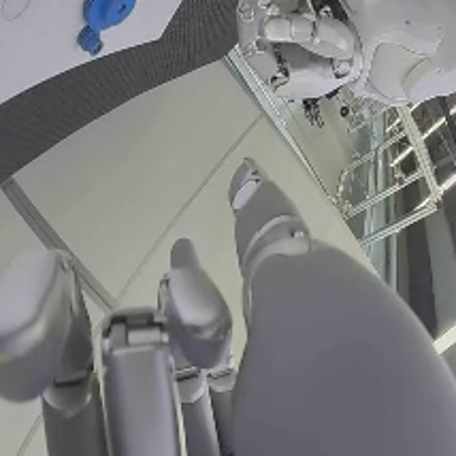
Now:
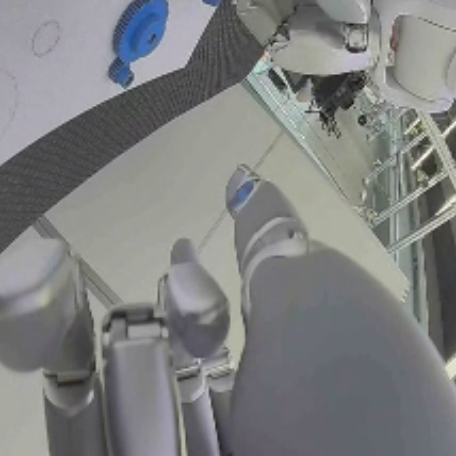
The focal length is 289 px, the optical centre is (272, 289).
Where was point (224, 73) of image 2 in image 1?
[201, 49]
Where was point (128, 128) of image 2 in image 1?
[99, 96]
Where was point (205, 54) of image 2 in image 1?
[180, 28]
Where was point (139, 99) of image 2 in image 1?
[110, 67]
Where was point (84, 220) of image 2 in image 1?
[54, 186]
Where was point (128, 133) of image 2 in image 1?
[99, 101]
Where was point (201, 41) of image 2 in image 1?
[176, 16]
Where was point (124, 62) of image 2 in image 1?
[93, 30]
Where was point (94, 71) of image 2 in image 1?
[63, 37]
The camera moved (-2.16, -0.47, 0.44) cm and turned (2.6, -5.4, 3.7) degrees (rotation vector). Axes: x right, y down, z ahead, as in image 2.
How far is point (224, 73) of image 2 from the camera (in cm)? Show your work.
Same point in image 1: (201, 49)
Lens distortion: too large to triangulate
Estimated depth ≈ 57.2 cm
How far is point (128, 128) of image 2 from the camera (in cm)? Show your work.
Same point in image 1: (99, 96)
Lens distortion: too large to triangulate
Estimated depth ≈ 37.7 cm
